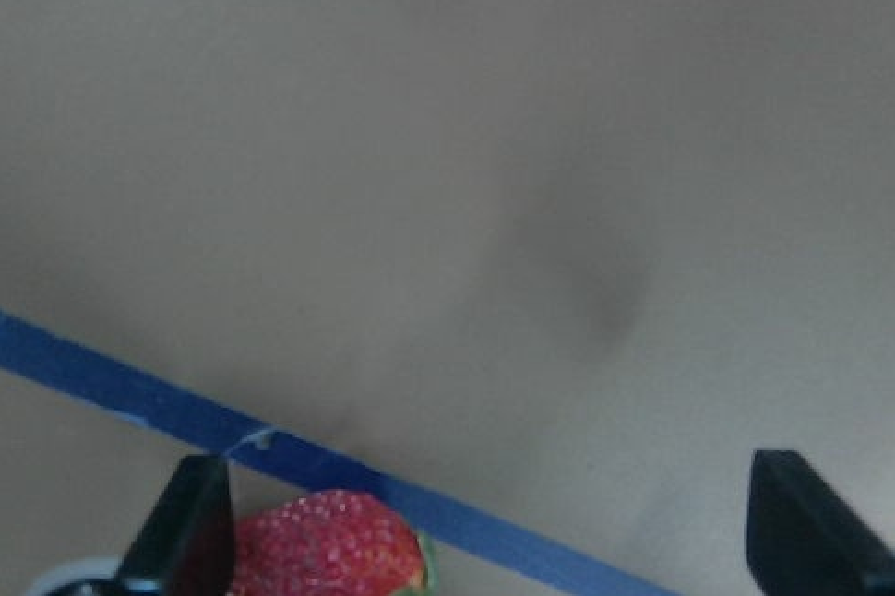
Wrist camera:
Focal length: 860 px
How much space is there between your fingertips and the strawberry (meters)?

0.035

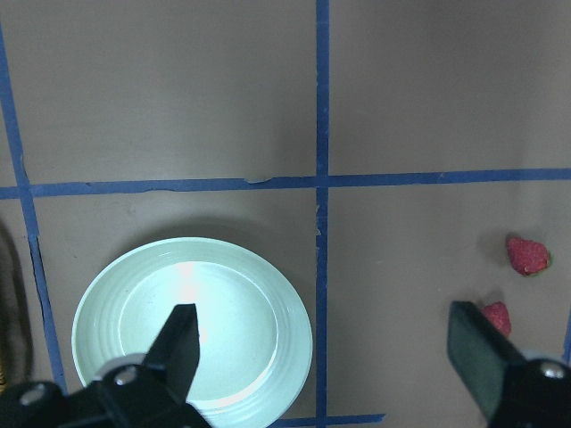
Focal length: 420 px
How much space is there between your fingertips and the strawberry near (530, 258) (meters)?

0.263

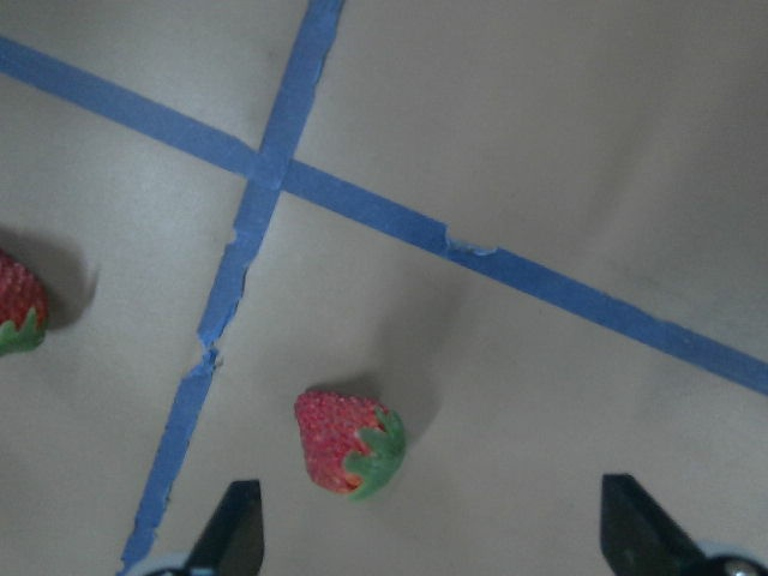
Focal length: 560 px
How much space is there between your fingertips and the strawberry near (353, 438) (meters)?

0.026

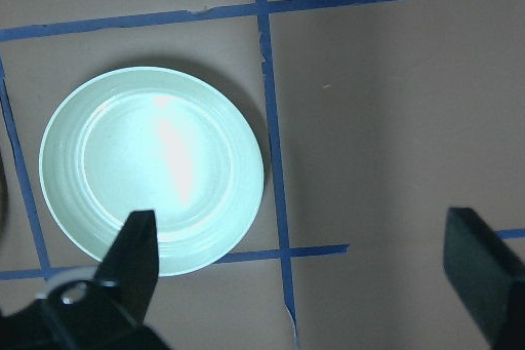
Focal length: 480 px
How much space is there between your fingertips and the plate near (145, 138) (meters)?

0.298

